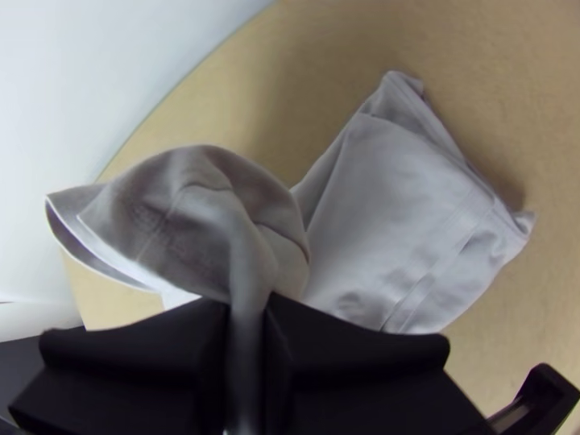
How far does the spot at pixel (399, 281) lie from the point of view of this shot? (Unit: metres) 0.222 m
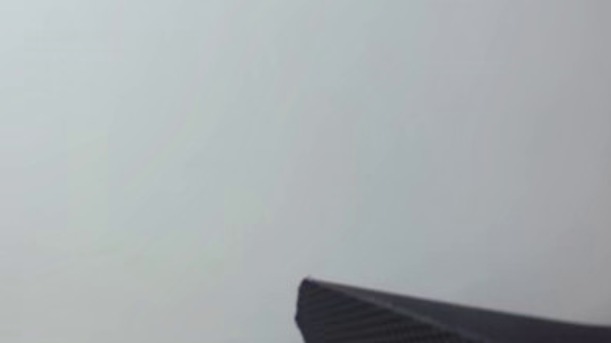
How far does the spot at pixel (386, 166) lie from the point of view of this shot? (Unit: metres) 0.622 m
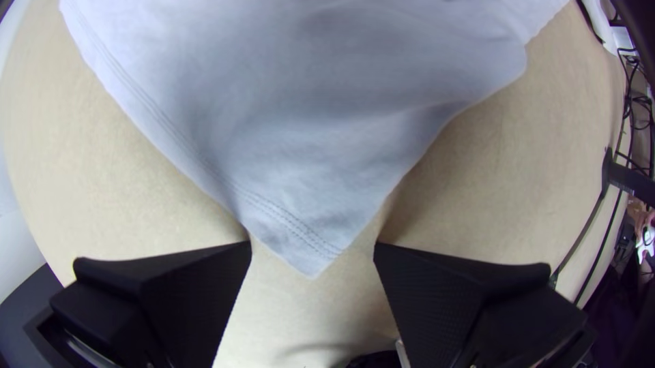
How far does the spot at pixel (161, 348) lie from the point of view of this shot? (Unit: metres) 0.041 m
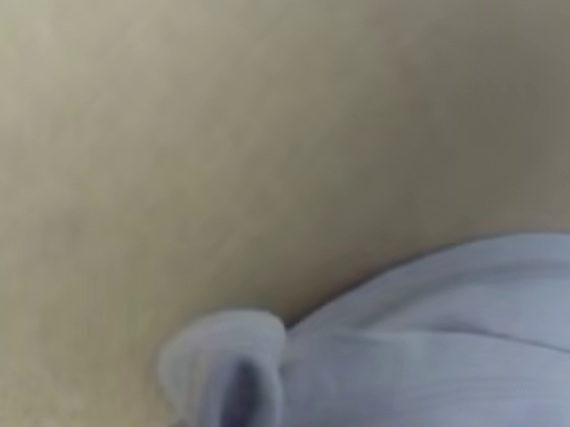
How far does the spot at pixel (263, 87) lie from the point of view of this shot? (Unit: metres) 0.172 m
